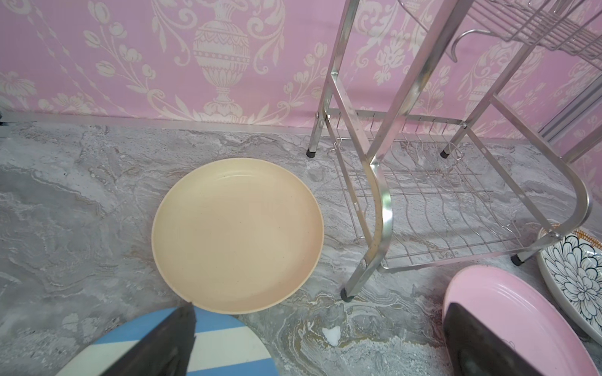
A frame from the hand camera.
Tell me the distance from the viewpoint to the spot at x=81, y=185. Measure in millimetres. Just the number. 340
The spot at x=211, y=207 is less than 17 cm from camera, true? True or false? False.
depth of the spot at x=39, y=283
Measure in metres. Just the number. 0.273
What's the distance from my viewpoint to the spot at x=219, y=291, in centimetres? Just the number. 29.2
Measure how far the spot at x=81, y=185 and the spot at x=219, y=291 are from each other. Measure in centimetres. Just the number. 21.9
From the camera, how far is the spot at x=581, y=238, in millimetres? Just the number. 448
